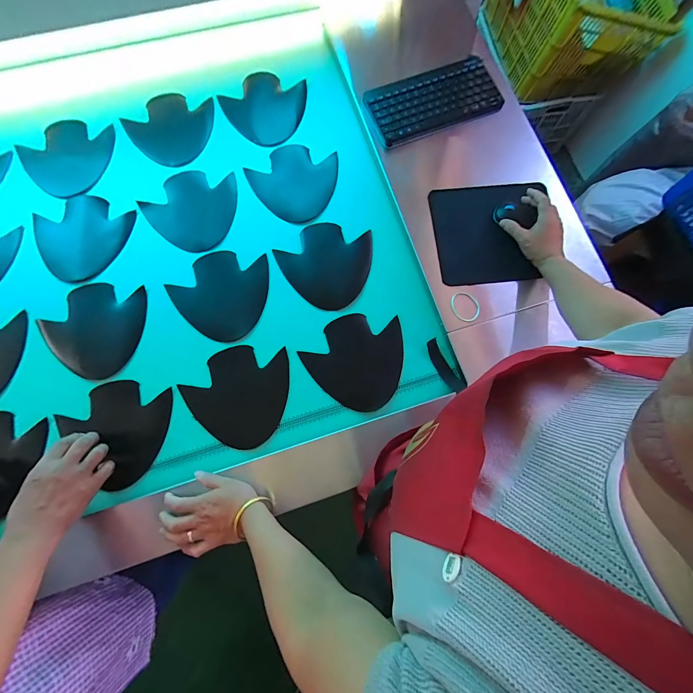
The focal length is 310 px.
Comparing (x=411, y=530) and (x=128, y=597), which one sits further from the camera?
(x=128, y=597)

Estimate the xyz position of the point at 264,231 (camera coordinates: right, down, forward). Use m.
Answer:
(-0.174, -0.243, 0.647)

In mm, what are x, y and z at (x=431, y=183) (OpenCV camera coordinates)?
(216, -414, 782)

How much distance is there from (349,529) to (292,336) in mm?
342

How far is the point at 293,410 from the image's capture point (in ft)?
1.858

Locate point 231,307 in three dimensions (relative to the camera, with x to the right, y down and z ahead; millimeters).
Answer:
(-227, -76, 604)

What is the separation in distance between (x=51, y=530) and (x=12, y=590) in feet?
0.226

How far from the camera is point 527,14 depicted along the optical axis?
142.5cm

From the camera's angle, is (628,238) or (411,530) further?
(628,238)

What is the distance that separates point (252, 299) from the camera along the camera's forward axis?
1.997ft

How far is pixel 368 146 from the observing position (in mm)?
696

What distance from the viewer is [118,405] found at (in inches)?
22.02

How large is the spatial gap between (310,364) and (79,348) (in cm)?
44.0

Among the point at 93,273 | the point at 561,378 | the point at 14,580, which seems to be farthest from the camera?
the point at 93,273

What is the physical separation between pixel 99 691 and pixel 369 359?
0.746 meters

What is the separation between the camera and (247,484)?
0.501 meters

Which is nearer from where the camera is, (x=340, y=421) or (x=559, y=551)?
(x=559, y=551)

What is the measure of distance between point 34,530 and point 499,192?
96.7cm

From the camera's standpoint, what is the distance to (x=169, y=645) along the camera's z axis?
1.208 meters

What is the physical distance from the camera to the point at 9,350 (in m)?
0.583

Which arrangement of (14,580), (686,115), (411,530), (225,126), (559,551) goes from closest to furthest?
(559,551)
(411,530)
(14,580)
(225,126)
(686,115)

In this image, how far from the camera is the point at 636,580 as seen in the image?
12.4 cm

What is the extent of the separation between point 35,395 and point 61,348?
93mm
